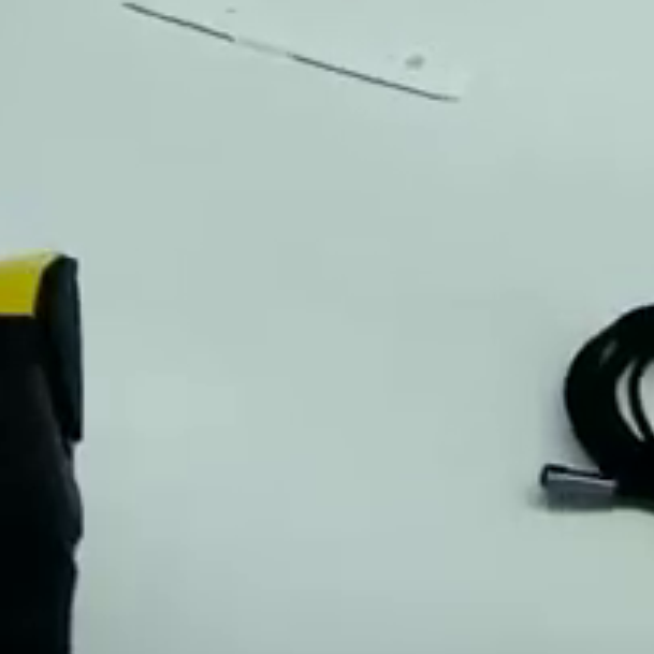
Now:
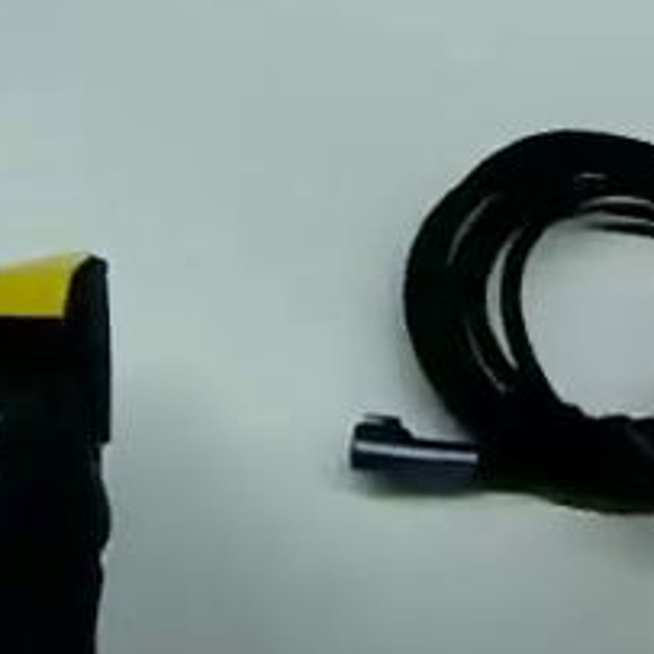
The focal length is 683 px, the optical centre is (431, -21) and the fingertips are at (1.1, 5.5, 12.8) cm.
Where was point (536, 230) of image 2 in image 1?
[644, 362]
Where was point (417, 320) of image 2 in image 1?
[574, 411]
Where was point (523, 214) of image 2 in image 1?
[635, 353]
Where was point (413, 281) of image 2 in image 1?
[571, 389]
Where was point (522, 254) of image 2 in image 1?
[638, 375]
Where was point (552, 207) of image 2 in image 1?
[653, 349]
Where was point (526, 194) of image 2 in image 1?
[636, 342]
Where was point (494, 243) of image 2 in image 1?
[620, 367]
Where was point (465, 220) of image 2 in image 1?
[605, 354]
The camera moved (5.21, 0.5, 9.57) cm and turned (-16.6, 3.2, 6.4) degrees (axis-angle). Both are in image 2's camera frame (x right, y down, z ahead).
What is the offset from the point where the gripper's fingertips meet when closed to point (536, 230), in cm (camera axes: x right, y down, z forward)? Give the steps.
In image 1: (644, 362)
Lens distortion: too large to triangulate
Depth by eye ~ 15.4 cm
Right of the camera ~ 2.5 cm
Down from the camera ~ 6.0 cm
Offset = (right, down, depth) - fingertips = (2.5, 6.0, 15.4) - (1.1, 5.5, 12.8) = (1.4, 0.5, 2.6) cm
Between the fingers? no
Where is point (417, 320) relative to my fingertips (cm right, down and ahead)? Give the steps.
In image 1: (574, 411)
Lens distortion: too large to triangulate
Depth by eye ~ 13.3 cm
Right of the camera ~ -0.3 cm
Down from the camera ~ 7.3 cm
Offset = (right, down, depth) - fingertips = (-0.3, 7.3, 13.3) - (1.1, 5.5, 12.8) = (-1.4, 1.8, 0.5) cm
Between the fingers? maybe
